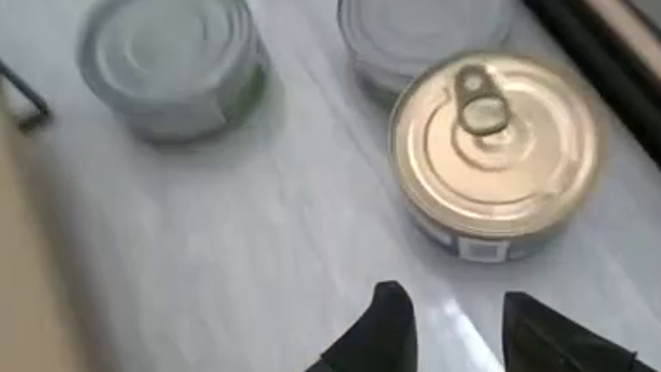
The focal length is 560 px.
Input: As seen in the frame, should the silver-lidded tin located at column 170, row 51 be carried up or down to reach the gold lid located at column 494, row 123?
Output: down
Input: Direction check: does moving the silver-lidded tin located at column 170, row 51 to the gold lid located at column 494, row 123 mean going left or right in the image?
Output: right
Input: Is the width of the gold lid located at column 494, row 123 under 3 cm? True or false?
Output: false
